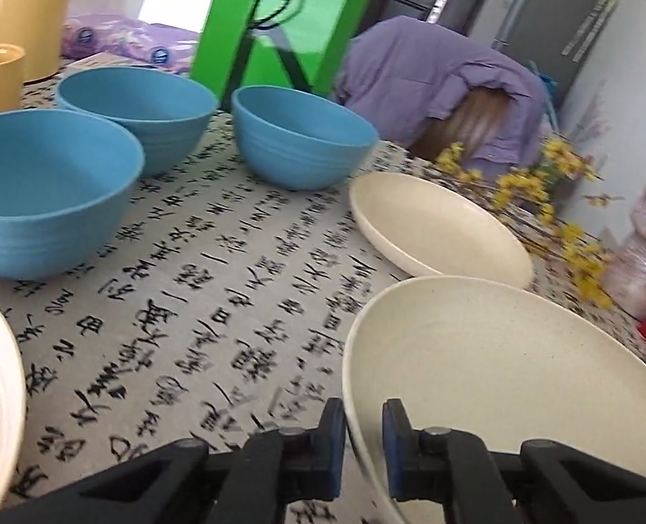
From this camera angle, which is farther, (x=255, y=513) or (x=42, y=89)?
(x=42, y=89)

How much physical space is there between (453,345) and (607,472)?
14.2 centimetres

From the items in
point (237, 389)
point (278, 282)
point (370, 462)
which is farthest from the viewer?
point (278, 282)

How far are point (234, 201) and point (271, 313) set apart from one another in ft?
0.469

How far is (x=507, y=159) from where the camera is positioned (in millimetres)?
1079

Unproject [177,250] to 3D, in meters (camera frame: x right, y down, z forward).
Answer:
(-0.108, -0.010, 0.339)

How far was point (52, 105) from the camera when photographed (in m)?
0.469

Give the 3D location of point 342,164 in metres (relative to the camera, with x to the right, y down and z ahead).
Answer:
(0.017, -0.089, 0.429)

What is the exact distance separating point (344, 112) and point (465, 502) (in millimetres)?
489

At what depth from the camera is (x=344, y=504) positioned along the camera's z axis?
0.711 ft

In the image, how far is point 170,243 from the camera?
343 mm

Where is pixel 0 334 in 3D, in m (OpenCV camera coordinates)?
(-0.161, 0.032, 0.193)

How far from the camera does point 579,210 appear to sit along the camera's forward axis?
5.701 feet

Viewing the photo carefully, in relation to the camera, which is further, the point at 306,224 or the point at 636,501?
the point at 306,224

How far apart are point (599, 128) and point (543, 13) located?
1124 mm

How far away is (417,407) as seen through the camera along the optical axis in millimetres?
182

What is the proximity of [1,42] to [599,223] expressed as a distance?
1777mm

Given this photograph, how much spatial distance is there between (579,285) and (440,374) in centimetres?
37.8

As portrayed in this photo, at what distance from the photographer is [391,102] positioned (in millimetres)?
1142

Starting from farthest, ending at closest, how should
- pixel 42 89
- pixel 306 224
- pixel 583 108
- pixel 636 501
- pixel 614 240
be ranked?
pixel 583 108 → pixel 614 240 → pixel 42 89 → pixel 306 224 → pixel 636 501

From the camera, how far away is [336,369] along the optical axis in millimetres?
294

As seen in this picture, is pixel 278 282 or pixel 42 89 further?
pixel 42 89

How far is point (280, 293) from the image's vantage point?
1.107 feet
